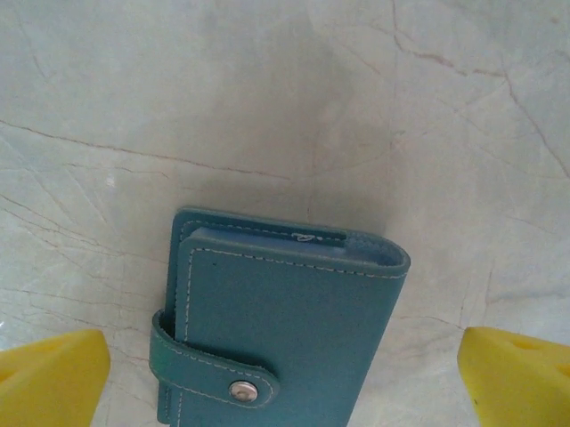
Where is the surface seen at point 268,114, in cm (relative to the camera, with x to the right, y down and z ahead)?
(-0.3, -3.0, 10.4)

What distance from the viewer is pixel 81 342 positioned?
8.3 centimetres

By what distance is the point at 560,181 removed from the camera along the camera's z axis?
119 millimetres

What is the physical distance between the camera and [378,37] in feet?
0.32

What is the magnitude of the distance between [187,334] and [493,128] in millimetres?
118

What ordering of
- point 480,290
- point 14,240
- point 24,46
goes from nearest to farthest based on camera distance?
point 24,46, point 14,240, point 480,290

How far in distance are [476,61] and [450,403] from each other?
151 millimetres

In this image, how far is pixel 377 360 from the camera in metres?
0.15

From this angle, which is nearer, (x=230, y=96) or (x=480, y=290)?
(x=230, y=96)

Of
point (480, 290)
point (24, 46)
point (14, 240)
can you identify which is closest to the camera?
point (24, 46)

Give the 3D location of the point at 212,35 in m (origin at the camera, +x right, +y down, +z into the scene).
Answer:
(-0.018, -0.049, 0.094)

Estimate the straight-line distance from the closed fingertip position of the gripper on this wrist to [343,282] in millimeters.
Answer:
26

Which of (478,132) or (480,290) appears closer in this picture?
(478,132)

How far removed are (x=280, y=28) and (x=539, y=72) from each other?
0.255 feet

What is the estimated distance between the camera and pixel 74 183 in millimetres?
109

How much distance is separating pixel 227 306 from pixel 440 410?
128 millimetres

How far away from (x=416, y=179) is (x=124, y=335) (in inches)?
4.84

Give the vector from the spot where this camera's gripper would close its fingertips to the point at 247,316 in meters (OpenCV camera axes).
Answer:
(-0.011, -0.003, 0.017)

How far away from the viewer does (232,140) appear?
106 mm

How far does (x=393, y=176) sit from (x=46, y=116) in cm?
10.7

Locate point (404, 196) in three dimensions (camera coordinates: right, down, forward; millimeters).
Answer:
(42, -6, 118)

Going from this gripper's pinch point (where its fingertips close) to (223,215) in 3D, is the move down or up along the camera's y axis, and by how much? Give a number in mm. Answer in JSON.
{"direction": "up", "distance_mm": 35}

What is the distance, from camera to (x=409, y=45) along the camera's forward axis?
0.321 feet

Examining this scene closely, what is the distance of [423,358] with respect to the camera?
151 millimetres

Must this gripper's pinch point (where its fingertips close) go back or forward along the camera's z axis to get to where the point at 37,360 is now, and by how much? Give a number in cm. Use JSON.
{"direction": "back", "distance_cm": 2.0}

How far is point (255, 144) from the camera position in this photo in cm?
10.7

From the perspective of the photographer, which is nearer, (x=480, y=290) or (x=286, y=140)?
(x=286, y=140)
